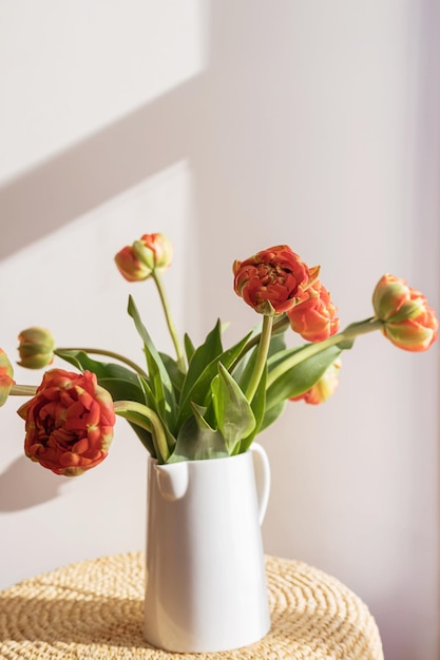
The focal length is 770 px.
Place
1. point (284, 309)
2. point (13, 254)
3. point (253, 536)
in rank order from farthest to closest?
point (13, 254), point (253, 536), point (284, 309)

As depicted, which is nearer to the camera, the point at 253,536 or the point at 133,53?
the point at 253,536

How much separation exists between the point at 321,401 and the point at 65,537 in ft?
1.58

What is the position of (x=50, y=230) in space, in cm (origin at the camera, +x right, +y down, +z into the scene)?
(-25, -15, 114)

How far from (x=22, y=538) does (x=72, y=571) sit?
117 millimetres

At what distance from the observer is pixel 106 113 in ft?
3.76

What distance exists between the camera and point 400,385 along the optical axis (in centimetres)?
122

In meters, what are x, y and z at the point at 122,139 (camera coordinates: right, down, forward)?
(-0.15, -0.29, 1.16)

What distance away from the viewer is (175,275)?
119 cm

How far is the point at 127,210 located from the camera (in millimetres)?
1167

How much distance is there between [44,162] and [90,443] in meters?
0.63

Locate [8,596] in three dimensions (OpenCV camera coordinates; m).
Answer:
(-0.28, 0.35, 1.01)

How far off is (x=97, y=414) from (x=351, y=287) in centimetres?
67

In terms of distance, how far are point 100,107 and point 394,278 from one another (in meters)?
0.56

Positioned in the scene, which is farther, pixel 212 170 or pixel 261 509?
pixel 212 170

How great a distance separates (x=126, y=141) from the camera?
1159mm

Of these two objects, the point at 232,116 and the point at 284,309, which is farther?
the point at 232,116

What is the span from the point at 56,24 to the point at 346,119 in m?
0.45

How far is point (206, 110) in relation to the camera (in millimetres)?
1176

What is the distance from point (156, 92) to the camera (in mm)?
1160

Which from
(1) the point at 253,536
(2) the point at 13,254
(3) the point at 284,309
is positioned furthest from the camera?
(2) the point at 13,254

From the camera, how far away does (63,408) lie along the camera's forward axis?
0.62 m

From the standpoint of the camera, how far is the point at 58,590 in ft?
3.37
